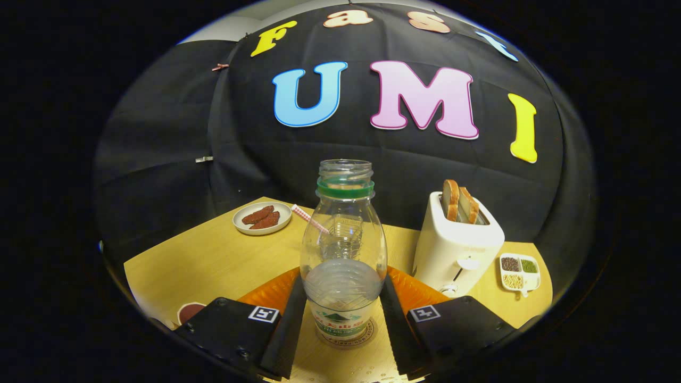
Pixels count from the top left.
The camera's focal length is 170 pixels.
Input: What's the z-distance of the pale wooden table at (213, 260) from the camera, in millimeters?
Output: Roughly 307 mm.
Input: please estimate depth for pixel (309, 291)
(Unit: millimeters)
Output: About 100 mm from the camera.
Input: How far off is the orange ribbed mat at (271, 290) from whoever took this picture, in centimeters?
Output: Maybe 9.5 cm.
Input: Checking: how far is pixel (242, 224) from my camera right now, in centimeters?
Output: Estimated at 48.2 cm.
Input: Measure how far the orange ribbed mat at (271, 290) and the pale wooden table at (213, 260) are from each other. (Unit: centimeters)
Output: Close to 35.7 cm.
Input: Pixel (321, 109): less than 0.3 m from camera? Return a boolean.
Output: False
